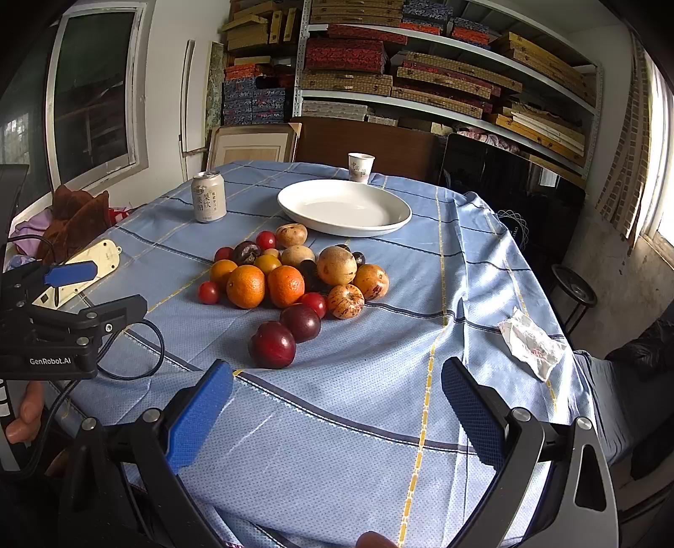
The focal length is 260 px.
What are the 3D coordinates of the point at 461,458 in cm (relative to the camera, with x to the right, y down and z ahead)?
(9.9, 13.8, 15.9)

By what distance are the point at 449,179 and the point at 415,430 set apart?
1.37 metres

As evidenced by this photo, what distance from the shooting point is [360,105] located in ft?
4.10

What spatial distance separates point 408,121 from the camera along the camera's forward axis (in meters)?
1.29

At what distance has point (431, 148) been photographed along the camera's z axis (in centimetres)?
123.8

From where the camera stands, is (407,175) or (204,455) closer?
(204,455)

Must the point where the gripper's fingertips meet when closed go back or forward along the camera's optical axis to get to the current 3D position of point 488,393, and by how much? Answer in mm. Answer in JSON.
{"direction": "back", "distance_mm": 52}

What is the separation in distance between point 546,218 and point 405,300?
1471mm

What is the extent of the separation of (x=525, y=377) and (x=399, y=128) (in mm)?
1420

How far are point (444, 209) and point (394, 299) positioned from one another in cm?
42.0

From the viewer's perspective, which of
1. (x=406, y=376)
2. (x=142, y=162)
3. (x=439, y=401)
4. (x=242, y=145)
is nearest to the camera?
(x=439, y=401)

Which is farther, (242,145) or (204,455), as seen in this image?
(242,145)

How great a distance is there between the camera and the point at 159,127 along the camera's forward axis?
40.64 inches

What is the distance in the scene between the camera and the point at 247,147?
4.631 ft

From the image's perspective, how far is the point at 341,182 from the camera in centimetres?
57.0

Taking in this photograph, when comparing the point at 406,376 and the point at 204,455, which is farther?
the point at 406,376

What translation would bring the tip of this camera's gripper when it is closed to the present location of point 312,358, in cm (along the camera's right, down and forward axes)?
(-2.5, 2.8, 10.1)

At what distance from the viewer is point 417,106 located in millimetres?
1141

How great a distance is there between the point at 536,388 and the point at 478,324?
0.369 ft

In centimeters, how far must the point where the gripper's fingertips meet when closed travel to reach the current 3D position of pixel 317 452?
8.7

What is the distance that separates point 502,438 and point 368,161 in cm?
69.2

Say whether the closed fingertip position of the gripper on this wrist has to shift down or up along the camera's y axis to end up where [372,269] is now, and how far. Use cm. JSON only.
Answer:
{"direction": "up", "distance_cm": 5.7}

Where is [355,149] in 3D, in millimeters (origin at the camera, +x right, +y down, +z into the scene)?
(95, -802, 1352)

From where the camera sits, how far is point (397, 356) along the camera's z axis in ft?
0.76

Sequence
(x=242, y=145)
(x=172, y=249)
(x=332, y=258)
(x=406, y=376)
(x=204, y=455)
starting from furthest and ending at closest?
(x=242, y=145)
(x=172, y=249)
(x=332, y=258)
(x=406, y=376)
(x=204, y=455)

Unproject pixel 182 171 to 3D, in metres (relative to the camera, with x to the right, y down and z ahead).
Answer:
(-1.034, -0.767, 1.364)

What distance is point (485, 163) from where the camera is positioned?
1.12 m
